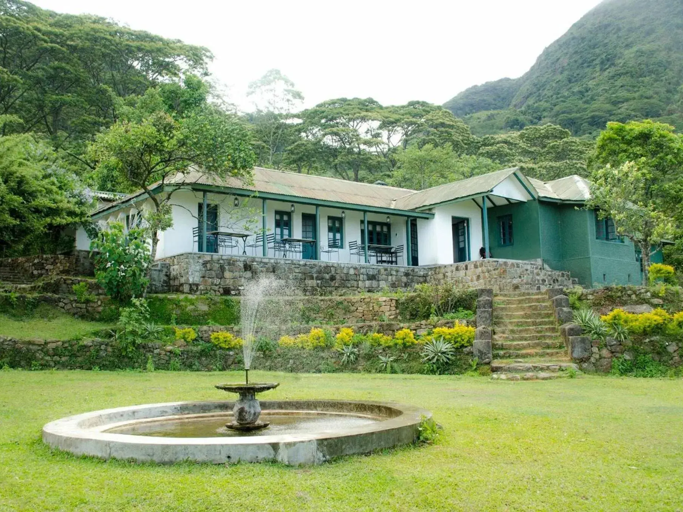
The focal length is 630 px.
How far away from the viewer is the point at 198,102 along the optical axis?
33622mm

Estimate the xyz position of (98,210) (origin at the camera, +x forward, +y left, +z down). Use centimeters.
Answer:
(2604, 999, -186)

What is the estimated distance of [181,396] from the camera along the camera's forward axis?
10499mm

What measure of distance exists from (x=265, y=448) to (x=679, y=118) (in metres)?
63.6

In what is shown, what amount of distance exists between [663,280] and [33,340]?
70.7ft

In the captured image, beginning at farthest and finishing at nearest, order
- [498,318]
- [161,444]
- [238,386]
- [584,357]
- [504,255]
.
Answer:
[504,255]
[498,318]
[584,357]
[238,386]
[161,444]

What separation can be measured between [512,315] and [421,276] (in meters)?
8.44

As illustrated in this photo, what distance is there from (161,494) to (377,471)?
1775 millimetres

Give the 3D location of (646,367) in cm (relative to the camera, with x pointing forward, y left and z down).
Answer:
(1351, -663, 241)

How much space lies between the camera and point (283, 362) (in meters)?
15.6

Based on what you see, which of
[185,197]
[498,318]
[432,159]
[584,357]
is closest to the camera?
[584,357]

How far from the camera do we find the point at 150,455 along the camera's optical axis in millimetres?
5294

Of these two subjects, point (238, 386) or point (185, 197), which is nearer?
point (238, 386)

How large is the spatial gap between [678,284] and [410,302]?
43.5ft

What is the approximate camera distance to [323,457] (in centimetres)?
549

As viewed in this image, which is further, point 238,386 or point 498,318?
point 498,318

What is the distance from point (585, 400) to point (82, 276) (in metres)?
17.4

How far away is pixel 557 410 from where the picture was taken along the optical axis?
8.72 meters

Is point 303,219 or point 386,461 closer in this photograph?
point 386,461

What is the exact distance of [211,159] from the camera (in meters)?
20.7

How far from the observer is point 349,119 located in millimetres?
48622

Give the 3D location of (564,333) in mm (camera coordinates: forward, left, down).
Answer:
(14574, -5219, 1822)

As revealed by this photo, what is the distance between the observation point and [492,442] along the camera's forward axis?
21.6 ft
